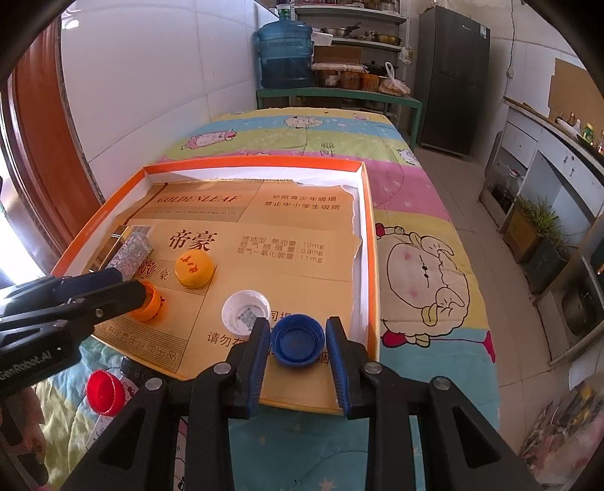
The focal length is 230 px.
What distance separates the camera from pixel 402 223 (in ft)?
0.68

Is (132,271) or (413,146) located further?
(413,146)

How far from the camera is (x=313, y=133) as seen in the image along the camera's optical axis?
38.1 cm

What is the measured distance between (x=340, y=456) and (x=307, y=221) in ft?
0.59

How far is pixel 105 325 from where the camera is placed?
13.6cm

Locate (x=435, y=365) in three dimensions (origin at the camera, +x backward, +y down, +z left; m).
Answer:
(-0.120, 0.065, -0.087)

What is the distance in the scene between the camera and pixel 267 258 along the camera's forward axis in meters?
0.17

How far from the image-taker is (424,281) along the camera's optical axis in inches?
6.39

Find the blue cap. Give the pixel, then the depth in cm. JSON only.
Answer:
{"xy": [297, 340], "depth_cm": 12.7}

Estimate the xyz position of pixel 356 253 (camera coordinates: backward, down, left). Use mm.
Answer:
(-174, -8, -44)

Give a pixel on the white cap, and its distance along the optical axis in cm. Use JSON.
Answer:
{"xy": [246, 310], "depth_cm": 14.0}

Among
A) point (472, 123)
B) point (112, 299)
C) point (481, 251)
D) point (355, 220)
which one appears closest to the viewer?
point (112, 299)

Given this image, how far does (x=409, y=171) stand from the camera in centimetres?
28.6

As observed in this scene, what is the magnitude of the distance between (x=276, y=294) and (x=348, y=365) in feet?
0.27

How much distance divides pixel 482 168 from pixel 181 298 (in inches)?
97.10

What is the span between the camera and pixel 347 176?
0.23 m

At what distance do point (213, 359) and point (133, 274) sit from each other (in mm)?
112

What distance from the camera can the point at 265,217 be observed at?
0.674 feet

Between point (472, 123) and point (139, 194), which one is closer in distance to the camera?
point (139, 194)
